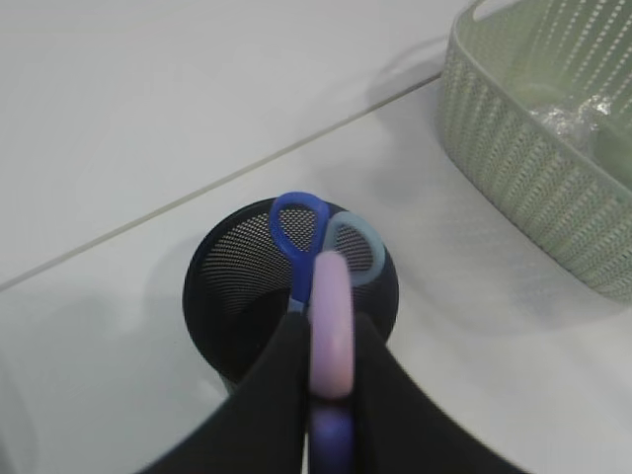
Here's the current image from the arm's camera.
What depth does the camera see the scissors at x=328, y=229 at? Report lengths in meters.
0.196 meters

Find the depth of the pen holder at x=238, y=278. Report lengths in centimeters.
23.8 centimeters

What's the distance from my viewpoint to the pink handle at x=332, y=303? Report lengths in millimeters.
95 millimeters

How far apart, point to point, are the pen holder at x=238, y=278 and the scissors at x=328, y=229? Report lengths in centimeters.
6.5 centimeters

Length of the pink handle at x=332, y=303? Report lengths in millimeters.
29 millimeters

